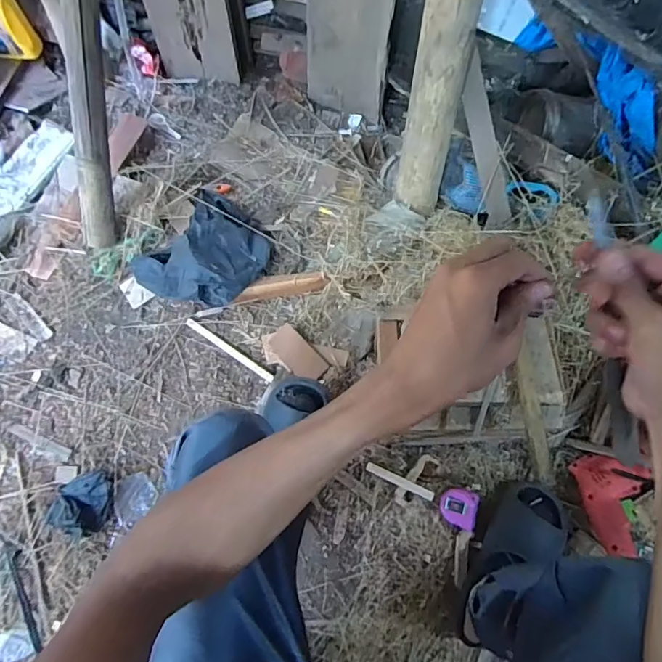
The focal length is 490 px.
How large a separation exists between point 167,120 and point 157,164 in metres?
0.13

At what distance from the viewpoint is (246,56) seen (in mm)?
1125

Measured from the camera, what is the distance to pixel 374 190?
3.340ft

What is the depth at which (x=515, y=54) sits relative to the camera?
40.01 inches

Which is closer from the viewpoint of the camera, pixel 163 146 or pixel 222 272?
pixel 222 272

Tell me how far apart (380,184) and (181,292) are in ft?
1.52

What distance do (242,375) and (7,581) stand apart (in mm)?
492

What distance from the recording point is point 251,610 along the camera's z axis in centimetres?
39.7

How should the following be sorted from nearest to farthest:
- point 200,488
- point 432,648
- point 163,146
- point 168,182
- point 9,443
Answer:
1. point 200,488
2. point 432,648
3. point 9,443
4. point 168,182
5. point 163,146

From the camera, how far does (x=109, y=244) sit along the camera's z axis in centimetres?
96.9

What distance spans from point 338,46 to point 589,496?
3.099 ft

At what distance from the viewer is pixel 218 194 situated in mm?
971

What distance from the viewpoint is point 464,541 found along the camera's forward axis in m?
0.79

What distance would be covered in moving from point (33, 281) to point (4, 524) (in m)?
0.45

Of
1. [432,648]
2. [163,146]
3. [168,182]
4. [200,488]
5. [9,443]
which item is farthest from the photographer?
[163,146]

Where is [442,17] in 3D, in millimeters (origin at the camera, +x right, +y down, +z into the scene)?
(162, -455, 712)

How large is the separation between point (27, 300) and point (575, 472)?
1.05 meters

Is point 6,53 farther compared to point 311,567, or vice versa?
point 6,53

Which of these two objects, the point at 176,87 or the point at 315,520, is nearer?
the point at 315,520

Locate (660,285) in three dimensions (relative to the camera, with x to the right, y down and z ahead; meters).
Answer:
(0.210, -0.029, 0.312)

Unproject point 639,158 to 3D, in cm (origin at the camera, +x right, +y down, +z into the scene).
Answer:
(56.5, -31.6, 90.0)

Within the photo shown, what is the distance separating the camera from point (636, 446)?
0.35 metres

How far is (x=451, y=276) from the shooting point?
293 mm
